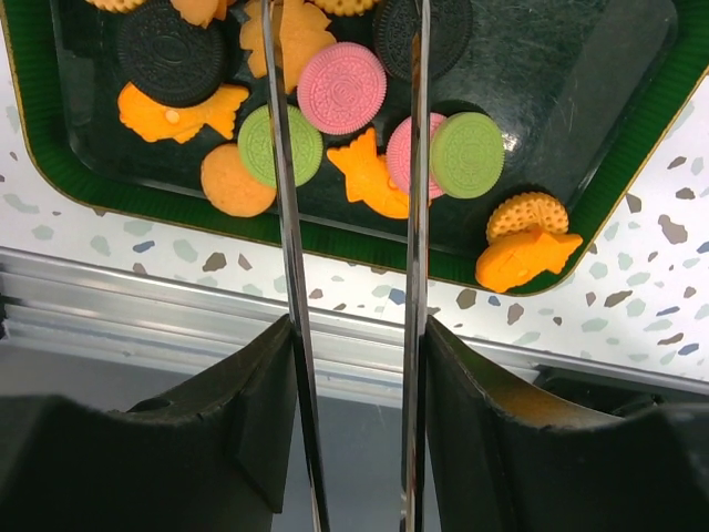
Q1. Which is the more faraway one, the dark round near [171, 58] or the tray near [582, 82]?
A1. the tray

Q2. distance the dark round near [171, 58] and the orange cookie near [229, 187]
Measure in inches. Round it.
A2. 3 in

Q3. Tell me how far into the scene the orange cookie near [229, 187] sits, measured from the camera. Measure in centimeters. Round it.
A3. 25 cm

